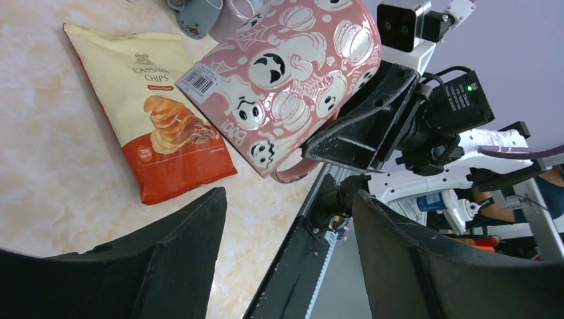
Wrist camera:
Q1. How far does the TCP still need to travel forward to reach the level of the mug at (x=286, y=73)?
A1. 5.5cm

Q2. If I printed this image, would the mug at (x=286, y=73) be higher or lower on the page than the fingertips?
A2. higher

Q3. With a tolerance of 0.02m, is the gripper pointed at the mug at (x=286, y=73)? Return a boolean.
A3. false

